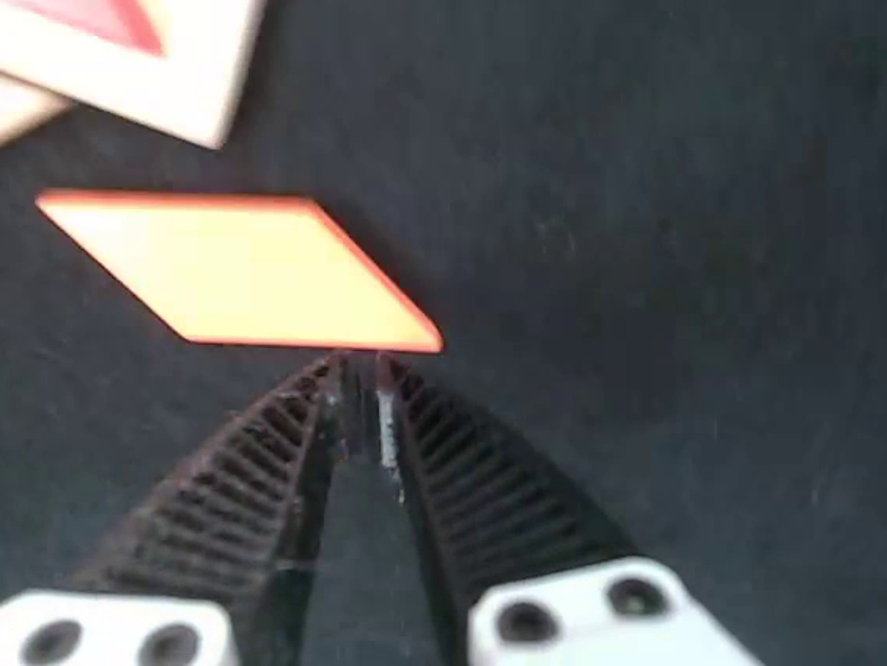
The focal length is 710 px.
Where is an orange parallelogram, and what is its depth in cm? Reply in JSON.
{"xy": [238, 270], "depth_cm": 13.1}
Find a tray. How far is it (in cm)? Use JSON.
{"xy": [213, 60], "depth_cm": 11.7}
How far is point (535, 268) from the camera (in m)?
0.137
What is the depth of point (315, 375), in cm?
12.2
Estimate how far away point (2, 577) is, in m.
0.166
